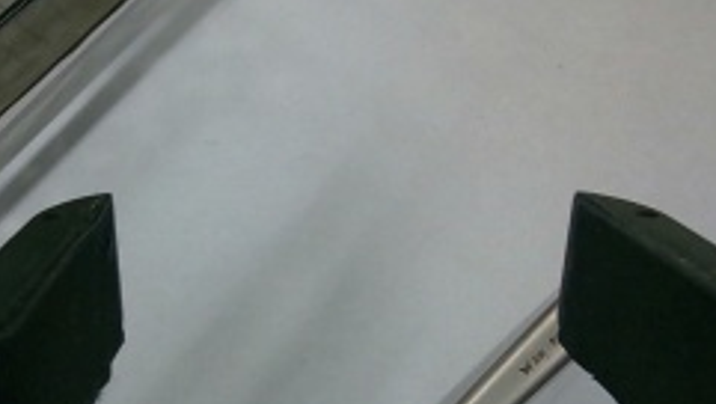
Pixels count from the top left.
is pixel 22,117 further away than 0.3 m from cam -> No.
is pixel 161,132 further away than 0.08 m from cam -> Yes.
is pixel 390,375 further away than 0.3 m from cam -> No.
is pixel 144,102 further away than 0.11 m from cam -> Yes.
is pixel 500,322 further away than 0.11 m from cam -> Yes.
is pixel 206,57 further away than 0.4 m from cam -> No.
